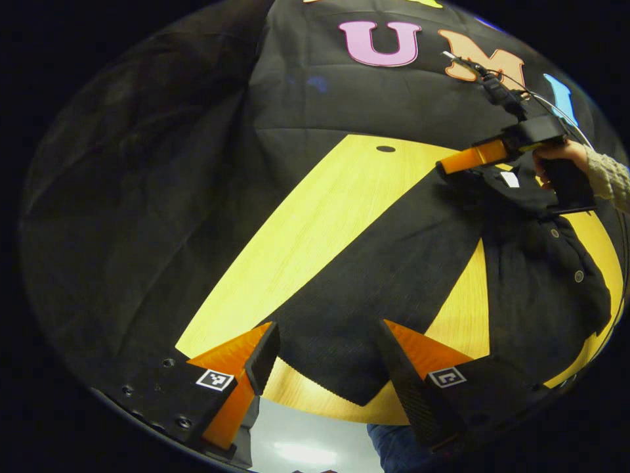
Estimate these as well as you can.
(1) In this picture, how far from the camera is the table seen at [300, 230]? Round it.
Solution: Around 10 inches
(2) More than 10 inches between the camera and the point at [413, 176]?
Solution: Yes
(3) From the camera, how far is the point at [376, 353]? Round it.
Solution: Around 5 inches
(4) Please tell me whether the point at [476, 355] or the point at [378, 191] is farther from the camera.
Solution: The point at [378, 191]
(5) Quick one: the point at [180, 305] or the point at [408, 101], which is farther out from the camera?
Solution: The point at [408, 101]
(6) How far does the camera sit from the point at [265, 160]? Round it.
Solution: Around 33 inches
